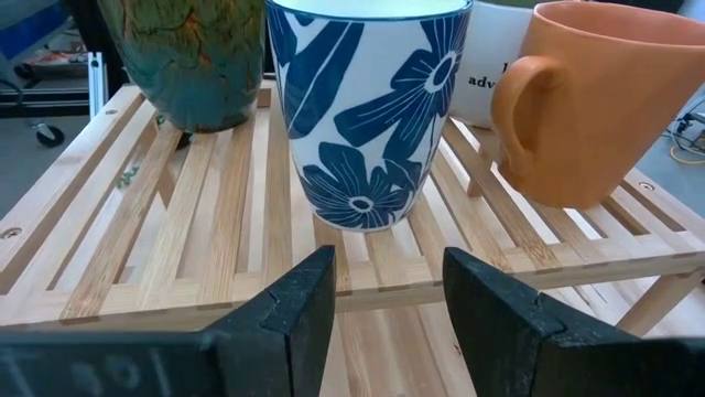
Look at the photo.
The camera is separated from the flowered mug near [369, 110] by 141 mm.
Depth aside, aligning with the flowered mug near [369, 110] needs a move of 4 mm to the left and 39 mm up.
